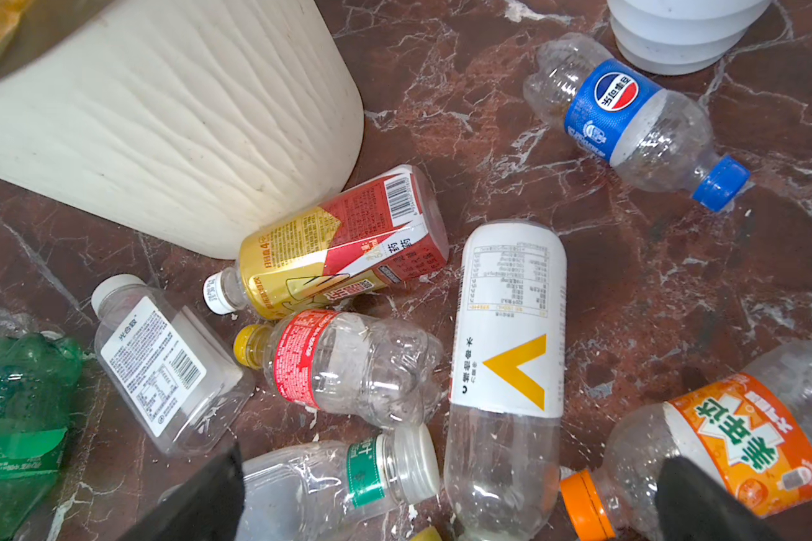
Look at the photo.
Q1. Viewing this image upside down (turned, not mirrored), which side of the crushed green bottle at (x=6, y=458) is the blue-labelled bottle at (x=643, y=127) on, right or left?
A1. Left

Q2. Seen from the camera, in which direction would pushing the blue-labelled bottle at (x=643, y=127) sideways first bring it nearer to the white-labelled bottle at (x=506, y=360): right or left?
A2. Left

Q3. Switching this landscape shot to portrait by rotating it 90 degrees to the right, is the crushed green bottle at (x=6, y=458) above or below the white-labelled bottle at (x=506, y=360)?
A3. Above

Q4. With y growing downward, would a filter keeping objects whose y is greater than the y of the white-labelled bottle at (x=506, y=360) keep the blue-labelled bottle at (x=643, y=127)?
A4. No

